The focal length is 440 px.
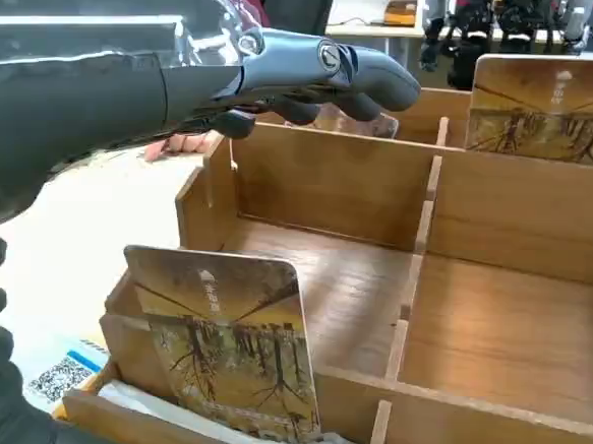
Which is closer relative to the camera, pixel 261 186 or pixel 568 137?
pixel 568 137

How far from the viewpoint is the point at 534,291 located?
0.182m

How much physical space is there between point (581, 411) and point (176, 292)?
0.450 ft

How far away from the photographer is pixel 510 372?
0.518ft

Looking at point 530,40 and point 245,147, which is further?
point 530,40

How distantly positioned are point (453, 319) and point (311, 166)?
0.292ft

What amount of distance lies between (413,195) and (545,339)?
0.075 meters

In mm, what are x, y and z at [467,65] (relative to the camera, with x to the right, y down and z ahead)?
(792, -726, 2033)

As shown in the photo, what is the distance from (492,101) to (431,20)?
2164mm

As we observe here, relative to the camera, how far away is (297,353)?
0.396ft

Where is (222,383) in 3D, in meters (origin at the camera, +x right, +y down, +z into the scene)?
(-0.023, 0.051, 0.139)

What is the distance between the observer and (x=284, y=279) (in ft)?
0.359

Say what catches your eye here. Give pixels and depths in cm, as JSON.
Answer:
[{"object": "wooden box", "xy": [519, 320], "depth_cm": 17.3}, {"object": "card", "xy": [227, 340], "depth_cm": 12.7}]

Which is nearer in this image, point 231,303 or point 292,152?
point 231,303

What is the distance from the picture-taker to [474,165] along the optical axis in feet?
0.567

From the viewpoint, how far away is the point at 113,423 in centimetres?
12.8

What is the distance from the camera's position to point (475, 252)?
0.629ft

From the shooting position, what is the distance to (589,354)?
160mm
